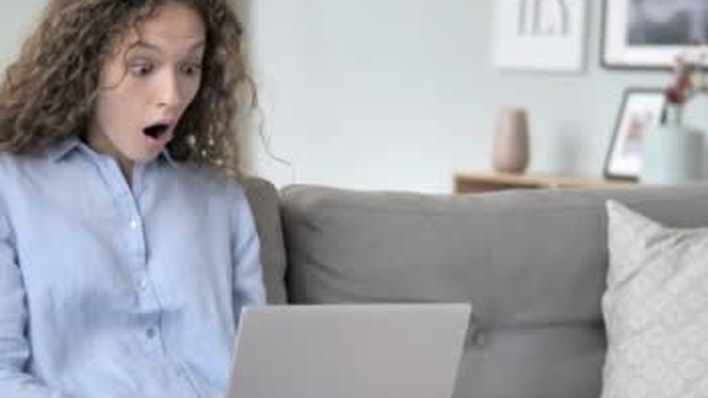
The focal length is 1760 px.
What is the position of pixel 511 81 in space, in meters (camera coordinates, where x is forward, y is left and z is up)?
(6.18, -0.55, 0.41)

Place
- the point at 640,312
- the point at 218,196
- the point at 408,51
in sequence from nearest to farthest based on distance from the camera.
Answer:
the point at 218,196 < the point at 640,312 < the point at 408,51

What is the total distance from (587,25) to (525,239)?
3066 mm

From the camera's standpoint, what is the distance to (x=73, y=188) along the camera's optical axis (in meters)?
2.22

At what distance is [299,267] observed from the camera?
2.74m

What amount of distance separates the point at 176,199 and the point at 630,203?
105 centimetres

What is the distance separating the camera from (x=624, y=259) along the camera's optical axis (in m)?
2.93

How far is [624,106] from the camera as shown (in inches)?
224

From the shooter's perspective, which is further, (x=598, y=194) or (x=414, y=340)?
(x=598, y=194)

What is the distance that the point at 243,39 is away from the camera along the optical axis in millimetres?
2403

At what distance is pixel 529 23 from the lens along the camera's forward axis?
239 inches

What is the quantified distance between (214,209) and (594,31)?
3.72 meters

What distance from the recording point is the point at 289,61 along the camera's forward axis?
23.7 ft

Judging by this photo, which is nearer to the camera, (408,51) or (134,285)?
(134,285)

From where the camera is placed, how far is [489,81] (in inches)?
246

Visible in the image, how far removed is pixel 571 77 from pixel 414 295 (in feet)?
10.7

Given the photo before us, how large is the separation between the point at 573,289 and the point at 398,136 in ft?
12.0

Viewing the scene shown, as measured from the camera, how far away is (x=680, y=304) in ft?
9.33

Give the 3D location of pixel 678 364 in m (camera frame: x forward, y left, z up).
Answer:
(2.81, -0.51, -0.26)

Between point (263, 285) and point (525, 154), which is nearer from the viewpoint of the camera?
point (263, 285)

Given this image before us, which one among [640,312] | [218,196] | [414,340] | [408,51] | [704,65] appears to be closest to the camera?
[414,340]

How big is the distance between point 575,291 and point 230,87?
85 cm

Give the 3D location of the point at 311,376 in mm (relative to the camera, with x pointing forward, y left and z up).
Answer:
(1899, 46, -191)
